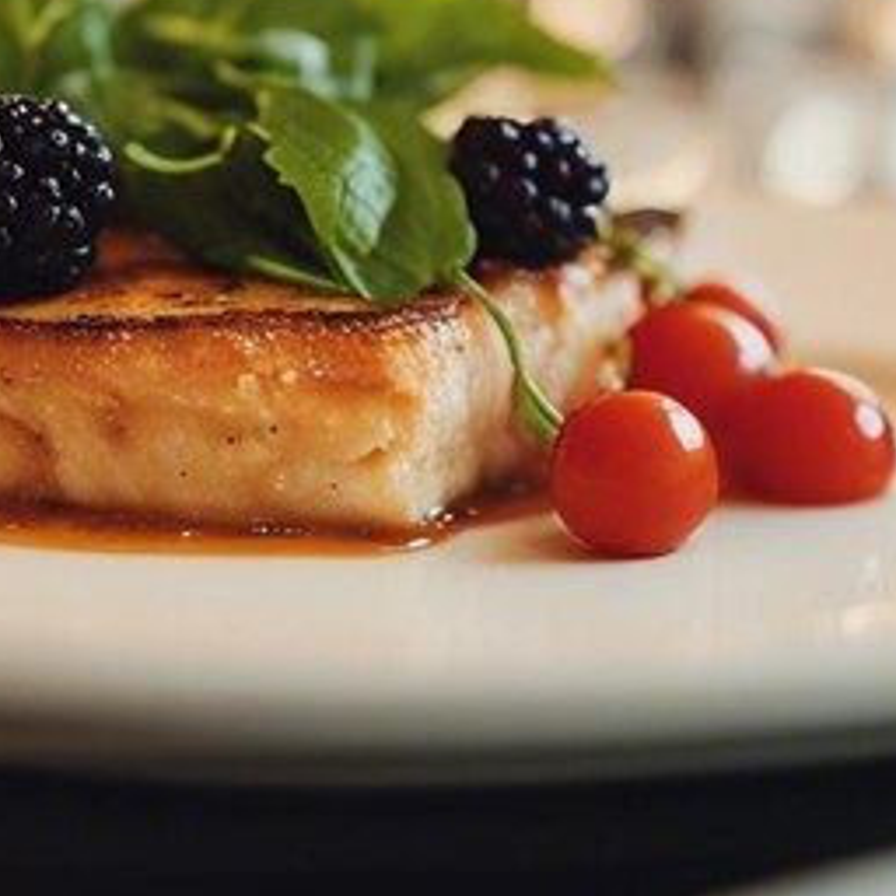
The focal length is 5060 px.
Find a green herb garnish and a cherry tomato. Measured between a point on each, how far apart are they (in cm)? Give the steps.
Green herb garnish: pixel (274, 89), depth ~ 53.7 cm
Cherry tomato: pixel (631, 474), depth ~ 49.7 cm
Difference across the image ~ 5.3 cm
Depth difference = 53.7 - 49.7 = 4.0 cm
Total distance = sqrt(difference across the image**2 + depth difference**2) = sqrt(5.3**2 + 4.0**2) = 6.6 cm
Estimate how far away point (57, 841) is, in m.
0.413
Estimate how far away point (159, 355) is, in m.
0.524
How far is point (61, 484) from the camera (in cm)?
53.1
